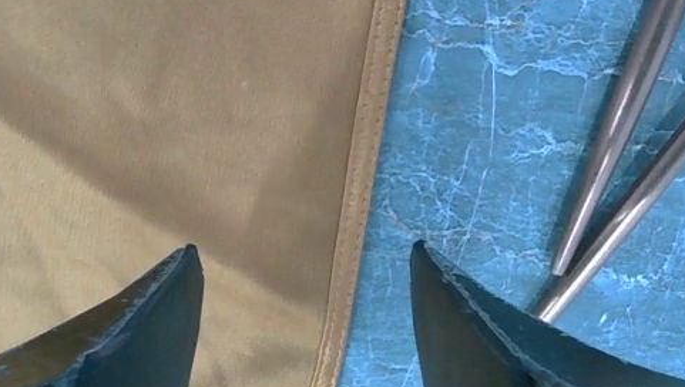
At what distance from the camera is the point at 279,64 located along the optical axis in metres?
0.169

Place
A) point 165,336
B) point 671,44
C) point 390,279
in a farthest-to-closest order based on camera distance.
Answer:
1. point 390,279
2. point 671,44
3. point 165,336

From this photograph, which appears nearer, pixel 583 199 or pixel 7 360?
pixel 7 360

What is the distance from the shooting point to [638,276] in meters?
0.194

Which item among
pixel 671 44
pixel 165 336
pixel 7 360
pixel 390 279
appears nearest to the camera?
pixel 7 360

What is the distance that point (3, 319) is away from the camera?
0.621ft

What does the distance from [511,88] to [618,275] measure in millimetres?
69

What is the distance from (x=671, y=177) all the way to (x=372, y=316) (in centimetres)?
9.5

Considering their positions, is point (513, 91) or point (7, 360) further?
point (513, 91)

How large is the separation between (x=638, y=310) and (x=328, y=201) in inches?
4.11

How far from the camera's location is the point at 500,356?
0.277 ft

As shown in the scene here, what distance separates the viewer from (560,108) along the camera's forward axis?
0.176m

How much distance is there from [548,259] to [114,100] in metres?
0.137

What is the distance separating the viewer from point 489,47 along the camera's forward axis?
17.0 centimetres

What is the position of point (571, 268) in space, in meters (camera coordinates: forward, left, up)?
(0.189, -0.069, -0.023)

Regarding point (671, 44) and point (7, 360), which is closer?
point (7, 360)

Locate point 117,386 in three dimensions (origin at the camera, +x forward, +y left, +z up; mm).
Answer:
(83, 31, -27)

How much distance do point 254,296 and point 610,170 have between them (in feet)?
0.365

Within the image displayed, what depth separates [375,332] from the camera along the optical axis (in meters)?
0.196

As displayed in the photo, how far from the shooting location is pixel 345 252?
0.613 ft

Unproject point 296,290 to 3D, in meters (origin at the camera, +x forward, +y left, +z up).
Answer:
(0.190, 0.014, -0.030)

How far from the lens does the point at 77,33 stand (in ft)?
0.539

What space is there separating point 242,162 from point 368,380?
0.083 metres
